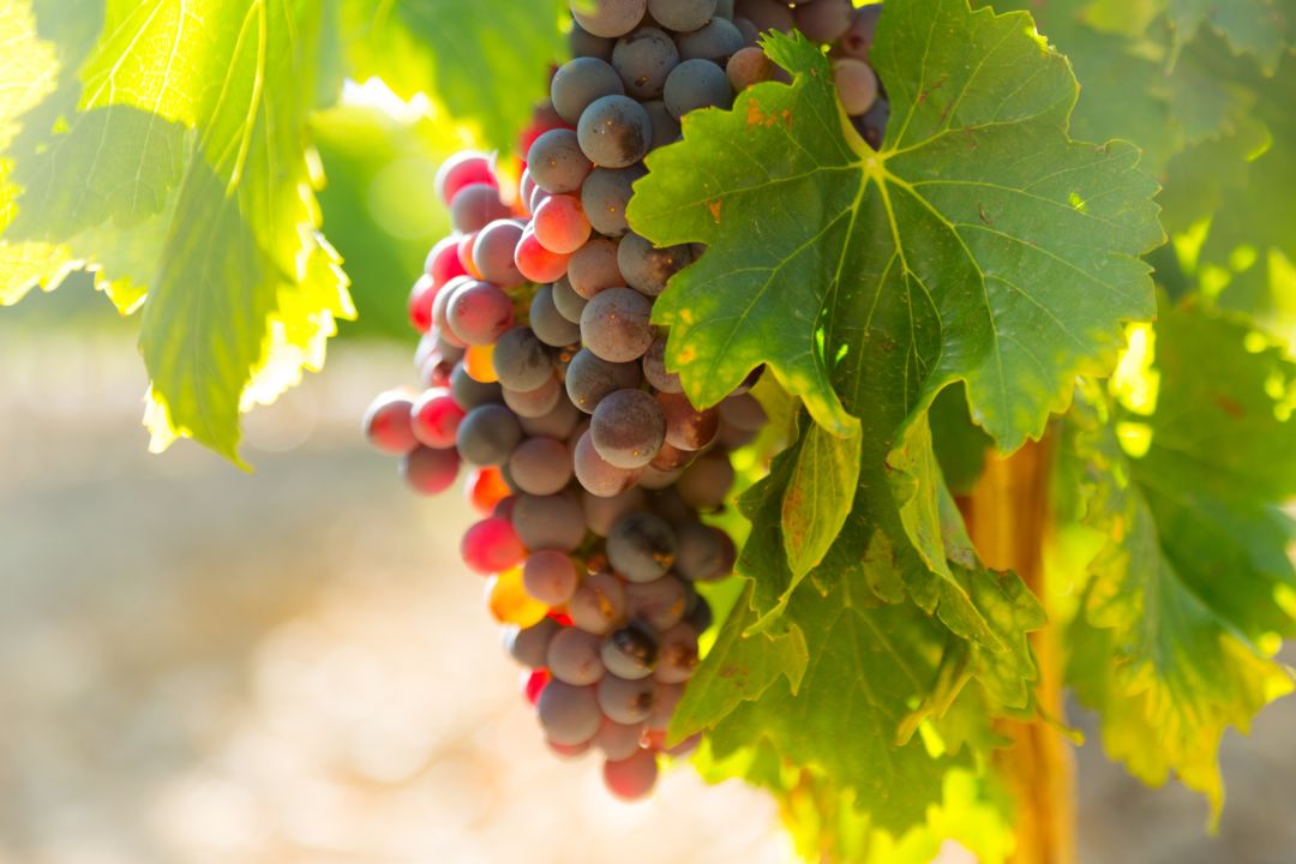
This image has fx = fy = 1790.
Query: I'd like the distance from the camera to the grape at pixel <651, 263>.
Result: 36.3 centimeters or so.
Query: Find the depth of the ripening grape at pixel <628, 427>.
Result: The camera is 37.0 centimeters from the ripening grape at pixel <628, 427>.
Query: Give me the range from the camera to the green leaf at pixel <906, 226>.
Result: The camera is 37.3 centimeters from the green leaf at pixel <906, 226>.
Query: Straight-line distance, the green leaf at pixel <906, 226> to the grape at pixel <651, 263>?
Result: Straight line: 5.5 centimeters.
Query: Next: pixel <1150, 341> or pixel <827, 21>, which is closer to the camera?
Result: Pretty sure it's pixel <827, 21>.
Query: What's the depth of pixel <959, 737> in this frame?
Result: 41.2 centimeters, roughly.
